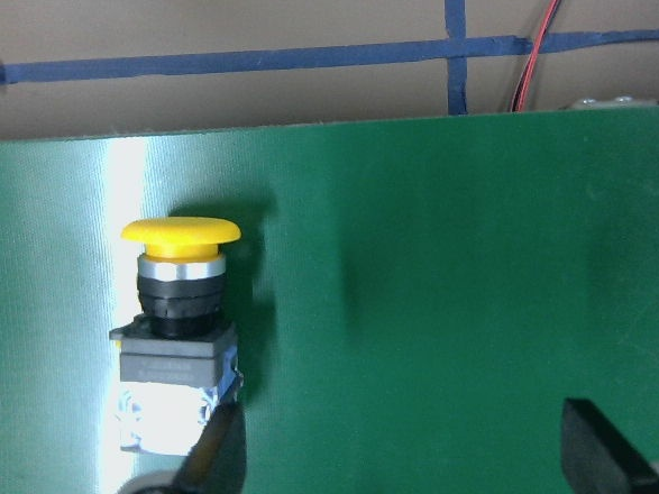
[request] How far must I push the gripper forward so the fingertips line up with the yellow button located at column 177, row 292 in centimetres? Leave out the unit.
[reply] 2.2
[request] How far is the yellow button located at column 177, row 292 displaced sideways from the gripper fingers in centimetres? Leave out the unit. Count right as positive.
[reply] -7.5
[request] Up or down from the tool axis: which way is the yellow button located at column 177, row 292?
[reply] up
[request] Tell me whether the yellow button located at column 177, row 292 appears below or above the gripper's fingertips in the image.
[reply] above
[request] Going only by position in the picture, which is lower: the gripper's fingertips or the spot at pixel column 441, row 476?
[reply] the spot at pixel column 441, row 476
